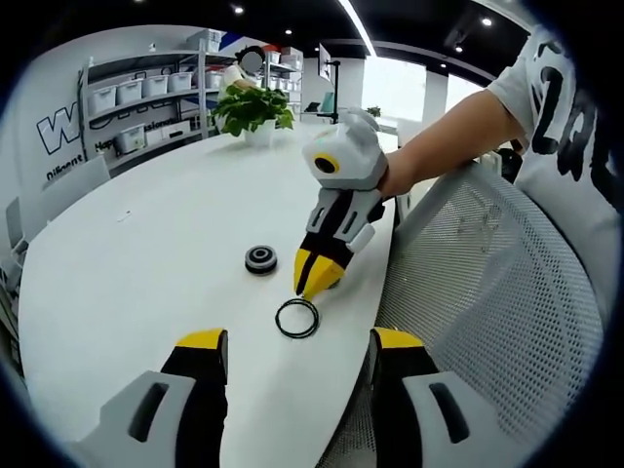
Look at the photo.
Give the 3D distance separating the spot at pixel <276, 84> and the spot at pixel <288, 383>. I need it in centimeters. 429.5 centimeters
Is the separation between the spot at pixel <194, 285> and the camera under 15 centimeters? no
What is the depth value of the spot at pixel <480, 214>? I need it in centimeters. 19.3 centimeters
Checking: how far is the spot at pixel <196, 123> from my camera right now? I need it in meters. 2.208 meters
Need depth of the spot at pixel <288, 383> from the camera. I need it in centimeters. 15.7 centimeters
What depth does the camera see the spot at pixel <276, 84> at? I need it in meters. 3.108 meters
